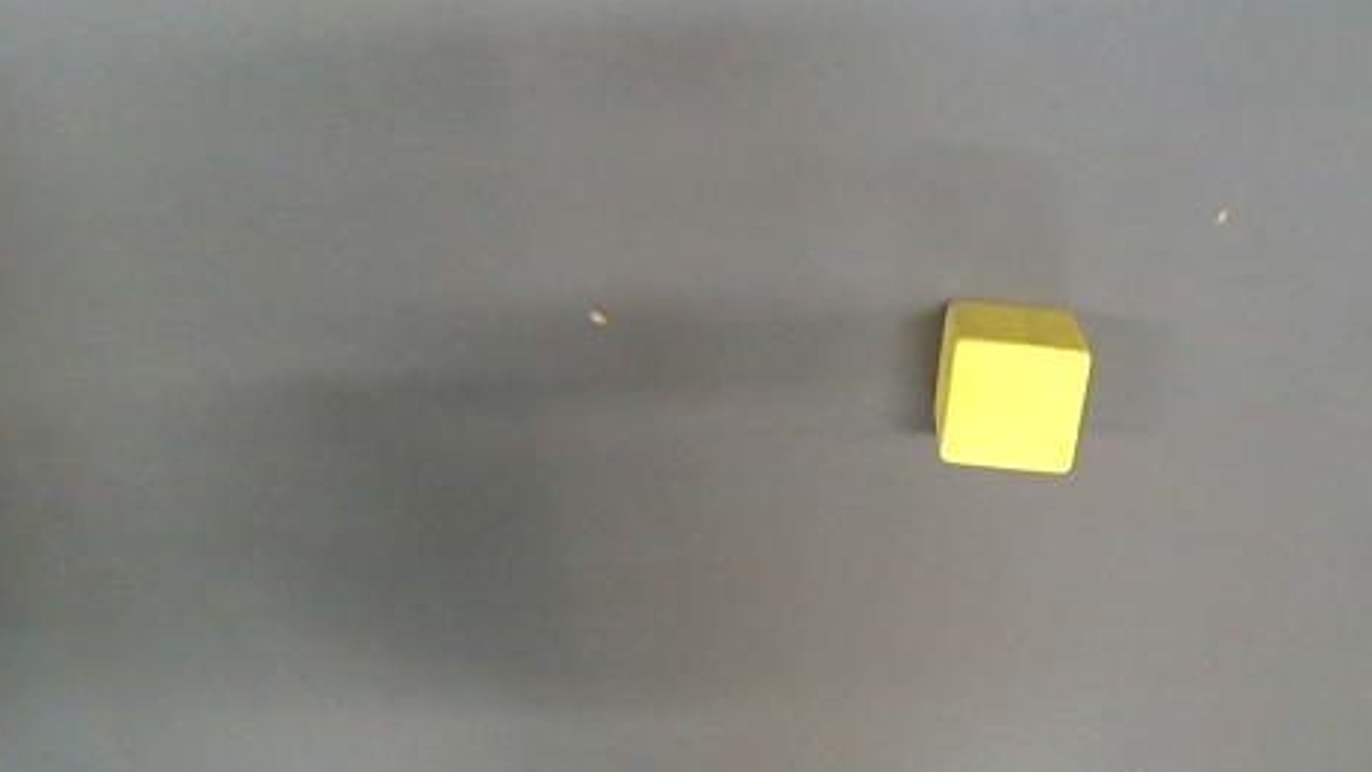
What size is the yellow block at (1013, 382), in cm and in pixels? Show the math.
Real size ≈ 6.5 cm
Opposite edges: (1005, 466), (1021, 304)
Size in pixels = √((1021 - 1005)² + (466 - 304)²) = 163 px
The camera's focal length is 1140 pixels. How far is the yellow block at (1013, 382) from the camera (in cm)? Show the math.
Distance = focal length × real size / size in pixels = 1140 × 6.5 / 163 = 45.5 cm
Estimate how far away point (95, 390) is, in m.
0.493
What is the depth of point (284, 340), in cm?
47.9
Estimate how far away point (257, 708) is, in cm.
55.6
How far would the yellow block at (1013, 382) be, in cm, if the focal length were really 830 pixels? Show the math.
Distance = focal length × real size / size in pixels = 830 × 6.5 / 163 = 33.1 cm
